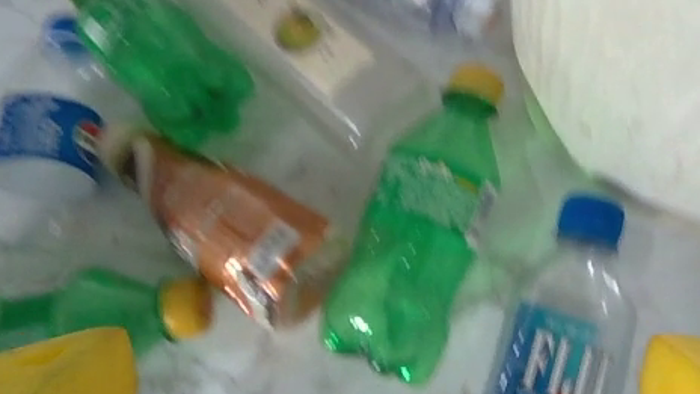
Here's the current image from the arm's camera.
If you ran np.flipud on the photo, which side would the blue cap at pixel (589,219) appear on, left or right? right
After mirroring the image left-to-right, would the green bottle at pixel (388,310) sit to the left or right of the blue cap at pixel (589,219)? right
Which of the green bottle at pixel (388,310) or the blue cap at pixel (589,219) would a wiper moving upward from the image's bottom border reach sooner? the green bottle
